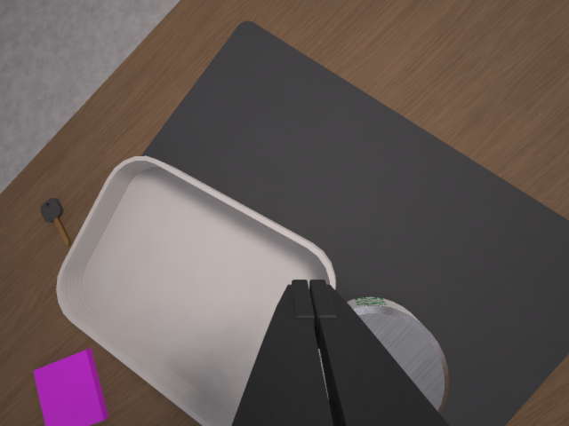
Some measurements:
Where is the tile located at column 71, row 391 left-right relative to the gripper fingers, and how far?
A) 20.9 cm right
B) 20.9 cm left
B) 20.9 cm left
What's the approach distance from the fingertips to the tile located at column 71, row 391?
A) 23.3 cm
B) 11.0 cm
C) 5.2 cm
B) 11.0 cm
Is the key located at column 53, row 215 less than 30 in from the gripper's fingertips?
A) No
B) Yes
B) Yes
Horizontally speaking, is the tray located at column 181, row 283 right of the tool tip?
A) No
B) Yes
A) No
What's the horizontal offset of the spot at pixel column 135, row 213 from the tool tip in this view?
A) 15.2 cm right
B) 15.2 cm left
B) 15.2 cm left
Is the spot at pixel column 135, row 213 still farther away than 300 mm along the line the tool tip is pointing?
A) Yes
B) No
B) No
